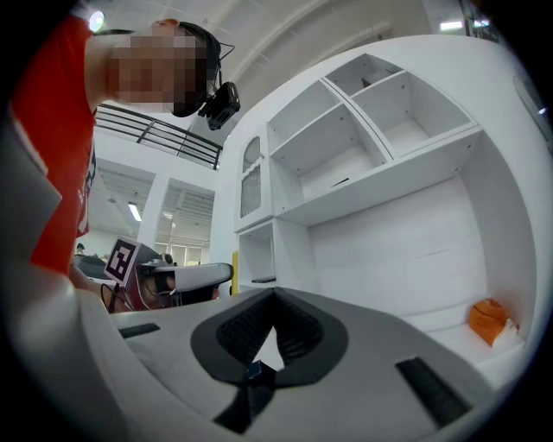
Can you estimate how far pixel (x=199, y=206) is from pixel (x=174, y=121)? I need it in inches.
Straight line: 77.8 inches.

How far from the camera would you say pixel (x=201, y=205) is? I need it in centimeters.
About 245.2 centimeters from the camera.

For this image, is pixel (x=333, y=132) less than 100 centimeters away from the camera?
Yes

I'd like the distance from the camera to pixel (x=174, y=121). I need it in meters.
Its depth is about 1.926 meters.

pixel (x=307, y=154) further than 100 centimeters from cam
No

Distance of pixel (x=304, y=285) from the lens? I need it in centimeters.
47.6 centimeters.

